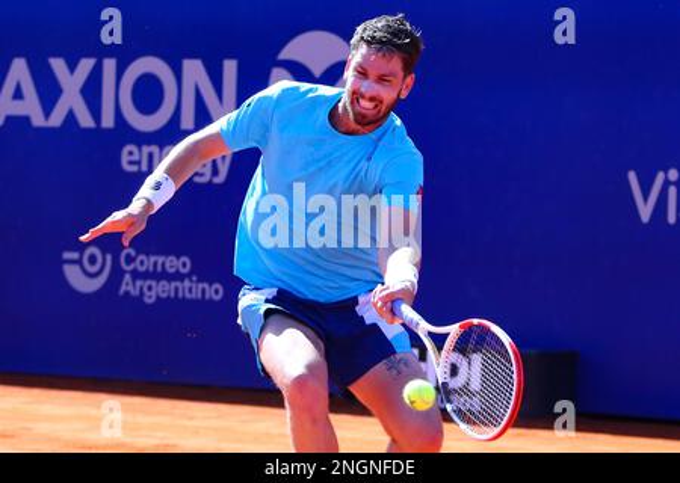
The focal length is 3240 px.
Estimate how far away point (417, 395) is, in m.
8.539
